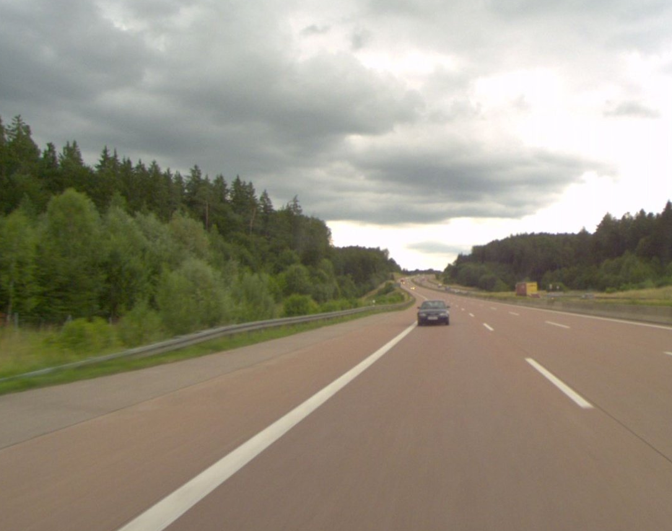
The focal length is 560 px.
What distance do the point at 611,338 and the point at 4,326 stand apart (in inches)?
1532

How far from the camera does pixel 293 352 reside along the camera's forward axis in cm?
1863

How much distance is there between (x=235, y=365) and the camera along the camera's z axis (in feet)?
51.0

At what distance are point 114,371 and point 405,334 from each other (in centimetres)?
1238

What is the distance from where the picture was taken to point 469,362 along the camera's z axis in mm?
13712

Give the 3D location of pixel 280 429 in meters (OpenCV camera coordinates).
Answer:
(-0.63, 2.15, 7.53)

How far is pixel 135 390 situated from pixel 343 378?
159 inches

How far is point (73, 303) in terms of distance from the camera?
47.9m

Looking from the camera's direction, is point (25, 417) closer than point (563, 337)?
Yes

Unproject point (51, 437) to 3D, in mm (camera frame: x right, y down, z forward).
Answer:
(-3548, 2263, 8126)

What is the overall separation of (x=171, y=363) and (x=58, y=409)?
641cm

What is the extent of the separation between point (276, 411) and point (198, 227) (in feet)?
211

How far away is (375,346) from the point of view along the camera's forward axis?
63.7ft

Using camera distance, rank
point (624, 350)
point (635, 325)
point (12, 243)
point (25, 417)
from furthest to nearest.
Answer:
point (12, 243) > point (635, 325) > point (624, 350) > point (25, 417)

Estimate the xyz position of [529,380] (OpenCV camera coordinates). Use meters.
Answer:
(3.79, 2.21, 10.23)

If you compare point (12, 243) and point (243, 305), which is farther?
point (12, 243)

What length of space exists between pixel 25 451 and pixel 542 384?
7786 mm

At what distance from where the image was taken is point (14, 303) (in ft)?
141

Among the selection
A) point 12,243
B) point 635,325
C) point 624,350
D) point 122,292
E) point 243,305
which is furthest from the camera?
point 122,292

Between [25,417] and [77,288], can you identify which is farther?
[77,288]

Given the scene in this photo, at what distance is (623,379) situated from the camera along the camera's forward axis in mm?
9788

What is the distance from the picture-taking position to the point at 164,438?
7556 millimetres

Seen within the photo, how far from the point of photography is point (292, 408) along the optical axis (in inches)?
353
